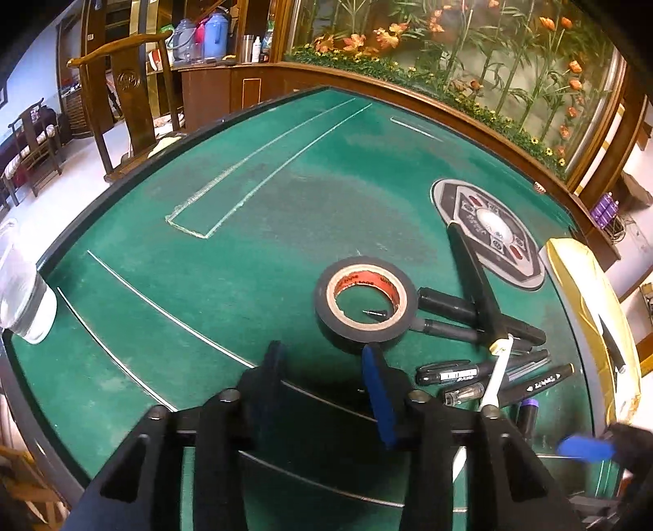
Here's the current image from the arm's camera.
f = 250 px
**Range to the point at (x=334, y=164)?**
Approximately 26 cm.

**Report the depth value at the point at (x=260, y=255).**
Approximately 17 cm.

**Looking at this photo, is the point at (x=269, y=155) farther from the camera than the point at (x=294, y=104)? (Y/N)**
N.

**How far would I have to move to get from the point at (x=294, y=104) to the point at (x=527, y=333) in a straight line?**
Approximately 50 cm.

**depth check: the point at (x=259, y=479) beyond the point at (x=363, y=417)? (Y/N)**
N.

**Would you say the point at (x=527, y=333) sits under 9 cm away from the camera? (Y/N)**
N.

